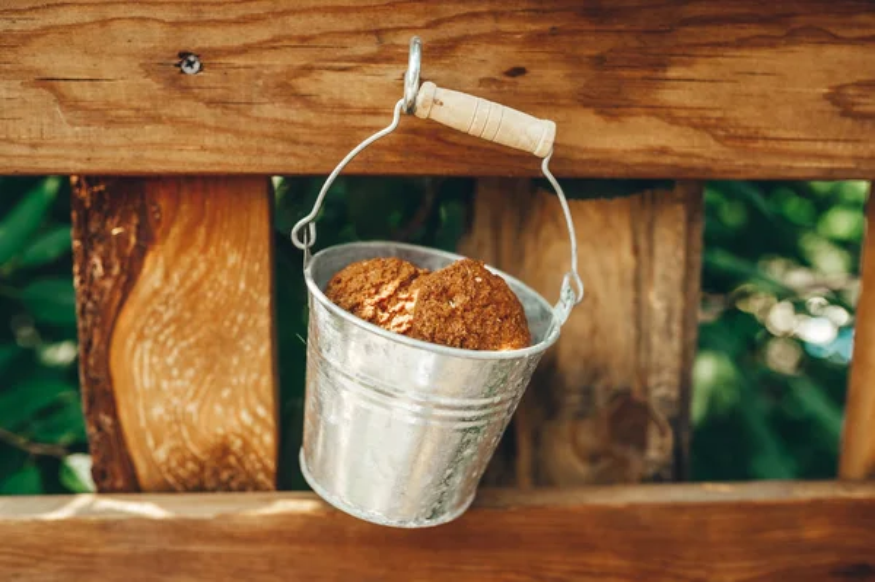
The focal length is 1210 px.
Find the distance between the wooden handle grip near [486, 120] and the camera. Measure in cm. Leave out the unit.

48.2

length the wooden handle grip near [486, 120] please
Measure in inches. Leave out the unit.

2.3

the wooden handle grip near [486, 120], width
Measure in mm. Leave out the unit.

15

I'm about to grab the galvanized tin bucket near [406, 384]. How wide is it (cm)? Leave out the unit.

9.1

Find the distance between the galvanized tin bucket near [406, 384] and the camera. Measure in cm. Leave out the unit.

47.8

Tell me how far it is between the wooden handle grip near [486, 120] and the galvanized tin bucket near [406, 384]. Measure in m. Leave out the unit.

0.110

